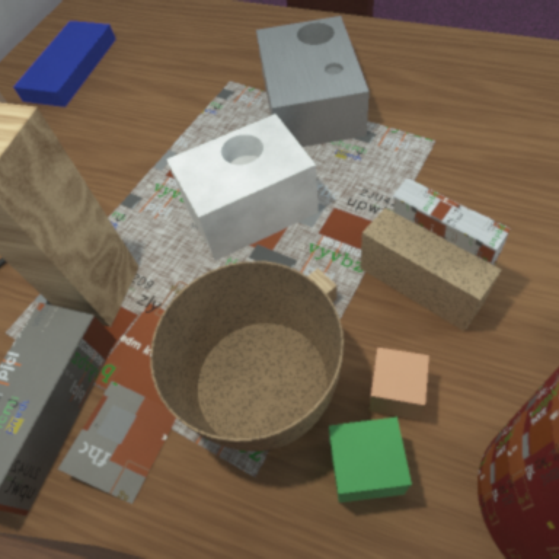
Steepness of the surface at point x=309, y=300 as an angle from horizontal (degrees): 84
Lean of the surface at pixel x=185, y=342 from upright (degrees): 9
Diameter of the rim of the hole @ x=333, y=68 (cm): 2
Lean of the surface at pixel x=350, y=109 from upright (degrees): 0
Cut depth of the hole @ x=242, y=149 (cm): 3
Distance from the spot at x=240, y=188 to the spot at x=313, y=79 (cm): 18
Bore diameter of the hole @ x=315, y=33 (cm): 4
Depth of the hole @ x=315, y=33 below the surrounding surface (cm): 2
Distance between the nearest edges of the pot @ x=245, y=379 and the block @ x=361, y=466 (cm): 1
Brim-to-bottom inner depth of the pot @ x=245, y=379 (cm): 8
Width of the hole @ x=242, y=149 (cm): 4
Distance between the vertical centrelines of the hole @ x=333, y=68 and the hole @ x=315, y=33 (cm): 7
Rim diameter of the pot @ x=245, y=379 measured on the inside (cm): 13
